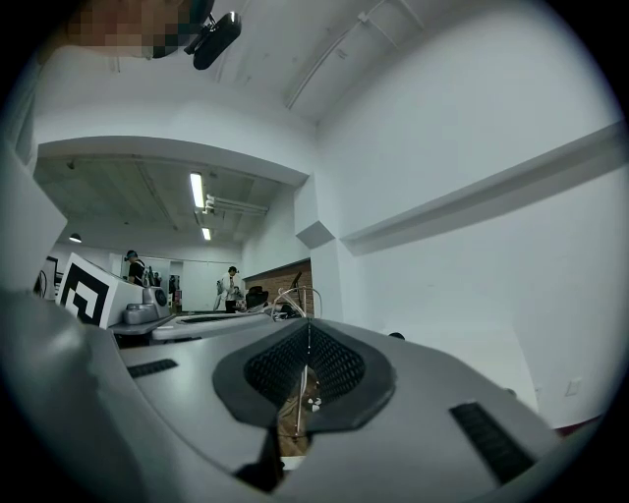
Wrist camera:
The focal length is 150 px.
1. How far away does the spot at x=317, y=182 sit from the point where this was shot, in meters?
Somewhere near 1.31 meters.
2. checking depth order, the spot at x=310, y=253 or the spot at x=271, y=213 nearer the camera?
The spot at x=310, y=253 is nearer.
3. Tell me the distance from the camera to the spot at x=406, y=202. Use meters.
Estimated at 0.77 meters.
